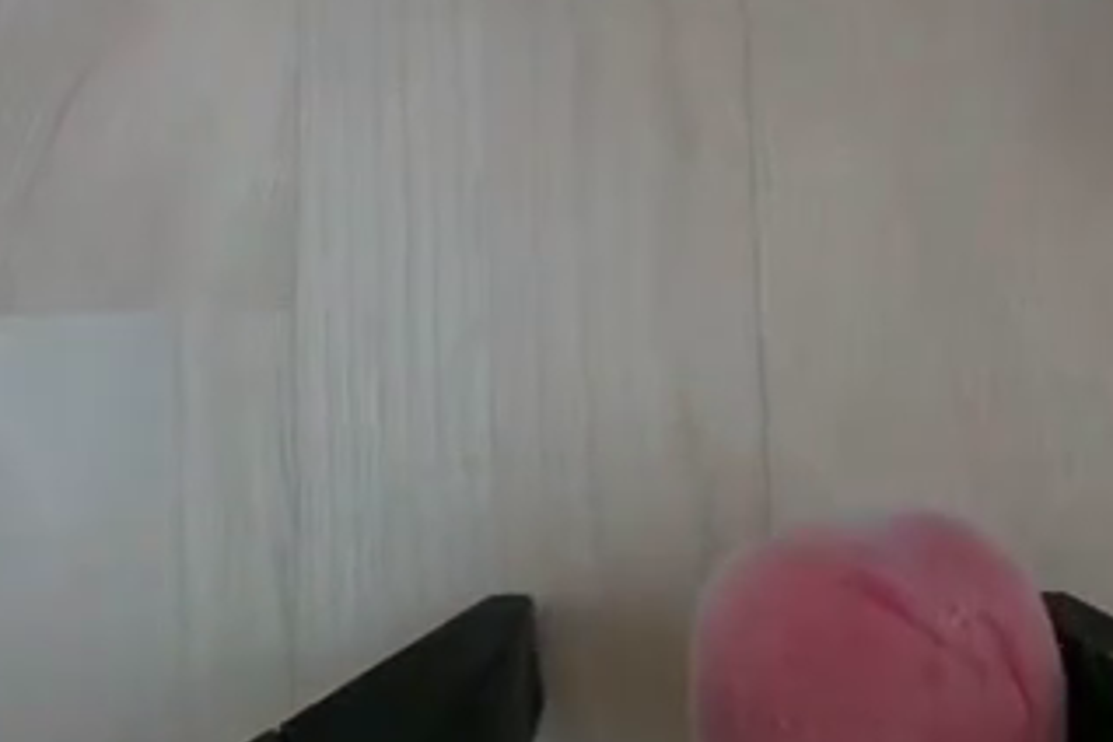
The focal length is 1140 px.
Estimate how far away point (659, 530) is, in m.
0.112
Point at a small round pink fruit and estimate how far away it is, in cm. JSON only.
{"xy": [880, 705], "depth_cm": 8.7}
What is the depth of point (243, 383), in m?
0.111
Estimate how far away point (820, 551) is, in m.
0.092
